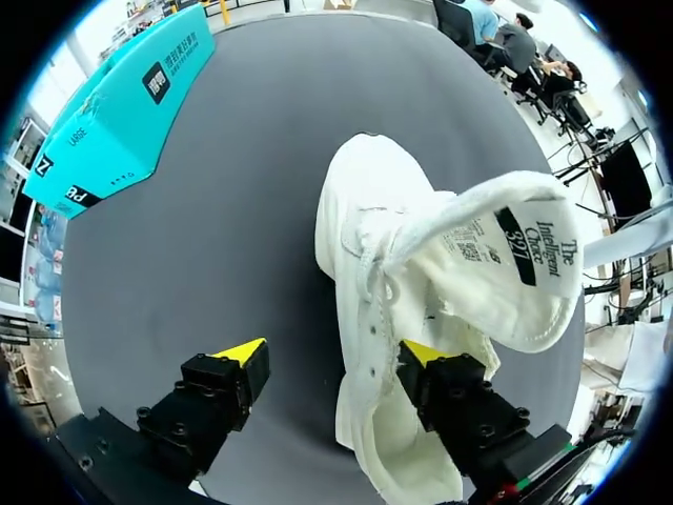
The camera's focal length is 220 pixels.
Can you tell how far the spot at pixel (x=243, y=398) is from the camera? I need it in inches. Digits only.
2.9
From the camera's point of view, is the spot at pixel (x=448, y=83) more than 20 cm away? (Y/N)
Y.
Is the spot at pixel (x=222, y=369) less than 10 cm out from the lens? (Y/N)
Y.
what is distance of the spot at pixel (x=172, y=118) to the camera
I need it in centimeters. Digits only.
22.0
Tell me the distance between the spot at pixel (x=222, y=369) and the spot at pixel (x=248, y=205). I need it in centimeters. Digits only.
16.6
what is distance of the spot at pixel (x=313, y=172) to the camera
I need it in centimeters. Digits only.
21.0
